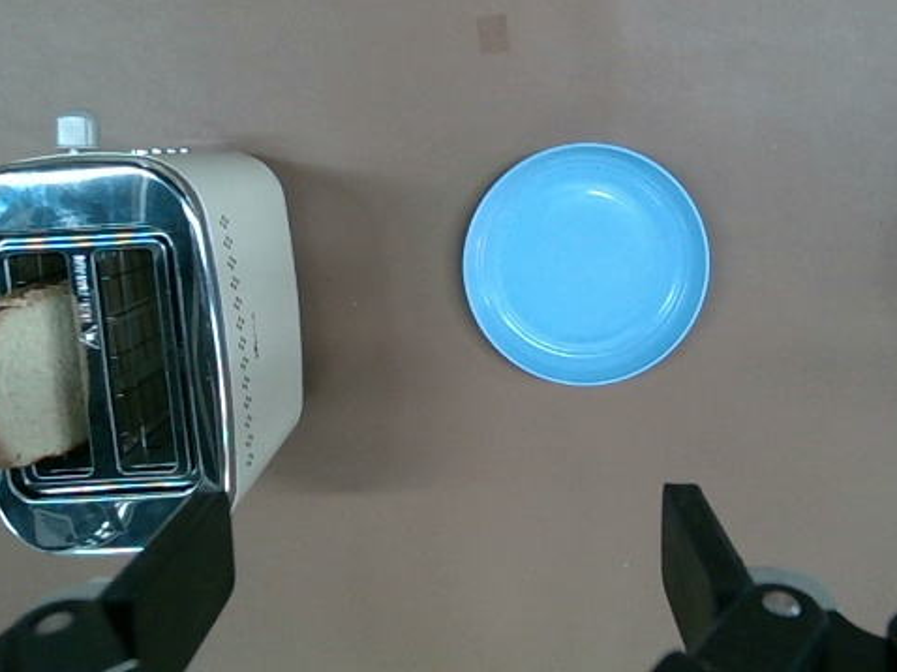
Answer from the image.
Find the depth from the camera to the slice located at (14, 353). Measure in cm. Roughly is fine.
41 cm or so.
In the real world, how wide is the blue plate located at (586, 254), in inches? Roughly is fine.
It measures about 8 in.
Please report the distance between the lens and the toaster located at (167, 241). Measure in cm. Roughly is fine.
Somewhere near 43 cm.
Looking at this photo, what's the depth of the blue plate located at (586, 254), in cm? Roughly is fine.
60 cm, roughly.
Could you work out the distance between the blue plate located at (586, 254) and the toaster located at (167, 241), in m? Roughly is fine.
About 0.32 m.
